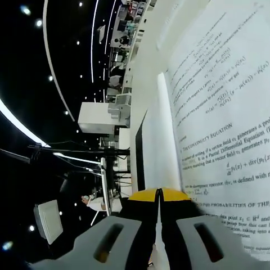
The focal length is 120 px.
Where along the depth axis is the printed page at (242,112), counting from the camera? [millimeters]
Roughly 39 mm from the viewpoint.
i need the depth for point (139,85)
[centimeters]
Estimated at 44.8 cm.
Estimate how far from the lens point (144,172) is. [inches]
Maybe 10.4 in.
